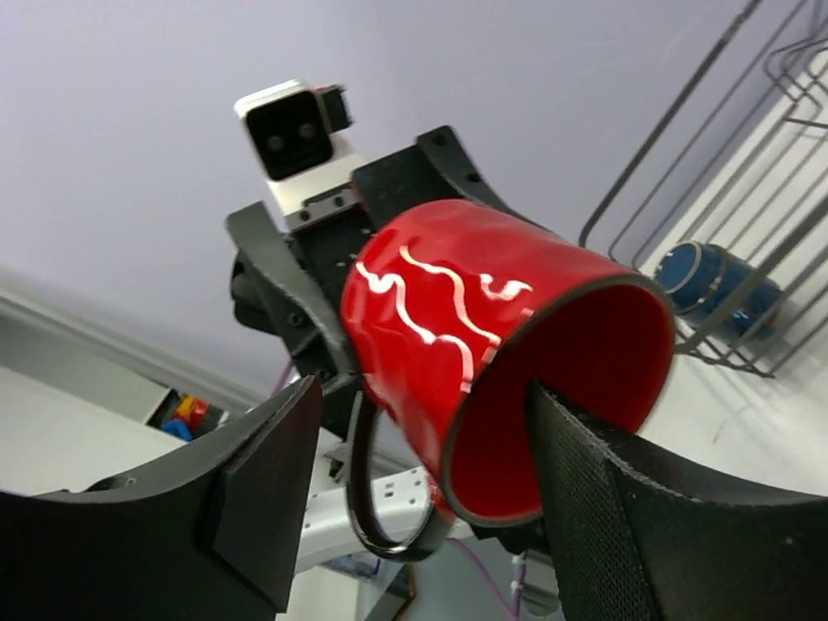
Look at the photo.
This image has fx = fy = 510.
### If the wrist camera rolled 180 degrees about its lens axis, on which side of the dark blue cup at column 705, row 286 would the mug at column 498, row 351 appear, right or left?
right

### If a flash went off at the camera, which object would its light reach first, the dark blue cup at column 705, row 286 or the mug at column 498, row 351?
the mug

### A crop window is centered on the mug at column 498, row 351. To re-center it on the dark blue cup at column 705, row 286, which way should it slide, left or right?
right

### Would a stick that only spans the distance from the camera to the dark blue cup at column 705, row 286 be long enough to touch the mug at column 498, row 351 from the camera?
yes

